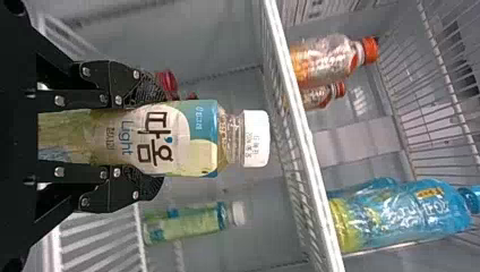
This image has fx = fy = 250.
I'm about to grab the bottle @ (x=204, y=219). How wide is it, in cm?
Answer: 4.6
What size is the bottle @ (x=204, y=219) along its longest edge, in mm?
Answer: 174
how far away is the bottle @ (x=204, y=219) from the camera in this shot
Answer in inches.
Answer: 16.2
